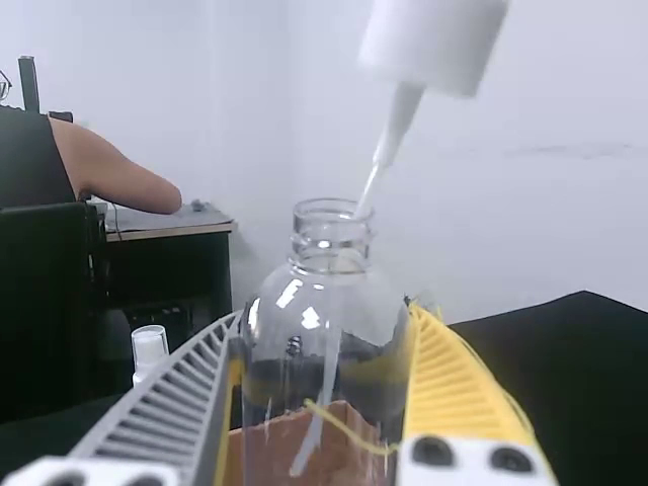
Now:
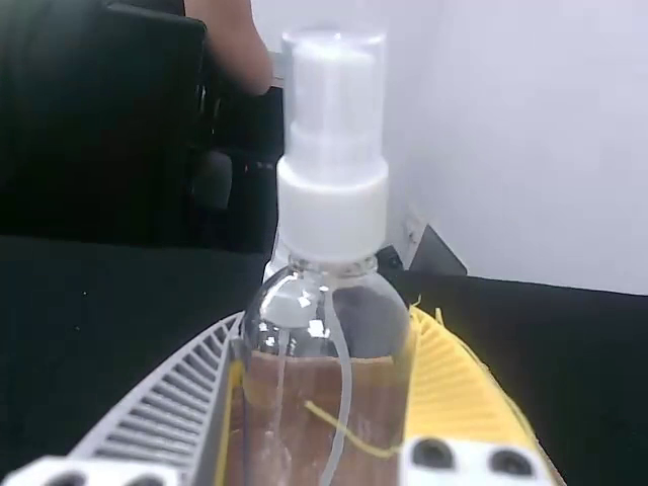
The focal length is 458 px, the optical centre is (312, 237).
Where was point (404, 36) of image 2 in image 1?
[271, 175]
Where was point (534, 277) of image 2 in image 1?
hidden
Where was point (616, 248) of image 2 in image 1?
[483, 298]
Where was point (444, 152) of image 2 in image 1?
hidden
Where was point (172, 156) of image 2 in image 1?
[70, 328]
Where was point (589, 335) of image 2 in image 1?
hidden
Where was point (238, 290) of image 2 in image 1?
hidden
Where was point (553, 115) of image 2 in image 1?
[400, 208]
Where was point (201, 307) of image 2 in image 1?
hidden
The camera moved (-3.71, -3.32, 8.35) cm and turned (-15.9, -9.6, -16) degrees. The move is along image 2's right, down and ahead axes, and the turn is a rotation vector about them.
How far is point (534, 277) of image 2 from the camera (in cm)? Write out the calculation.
In image 1: hidden, so can't triangulate
Estimated depth ≈ 97.0 cm
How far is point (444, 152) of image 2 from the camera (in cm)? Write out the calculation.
In image 1: hidden, so can't triangulate
Estimated depth ≈ 123.5 cm
